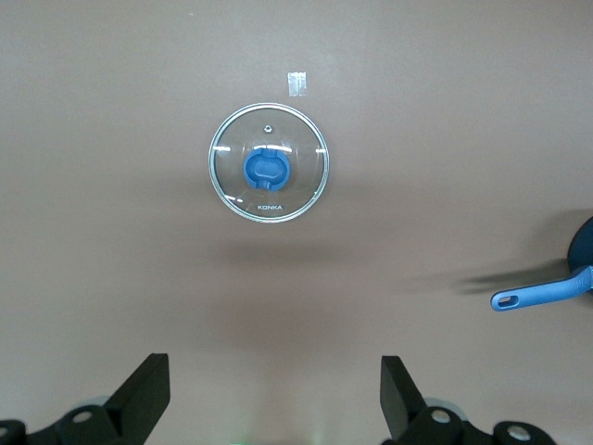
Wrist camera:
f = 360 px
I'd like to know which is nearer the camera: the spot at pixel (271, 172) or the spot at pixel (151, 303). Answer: spot at pixel (271, 172)
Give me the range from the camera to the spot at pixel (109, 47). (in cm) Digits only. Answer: 46.6
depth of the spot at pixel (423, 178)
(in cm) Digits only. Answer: 53.2
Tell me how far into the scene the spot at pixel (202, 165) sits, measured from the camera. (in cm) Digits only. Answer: 51.7
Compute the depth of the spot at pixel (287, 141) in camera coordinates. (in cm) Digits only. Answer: 51.0
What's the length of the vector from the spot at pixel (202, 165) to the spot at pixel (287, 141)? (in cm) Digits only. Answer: 12.7
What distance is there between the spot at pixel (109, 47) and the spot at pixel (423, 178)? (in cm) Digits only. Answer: 46.7
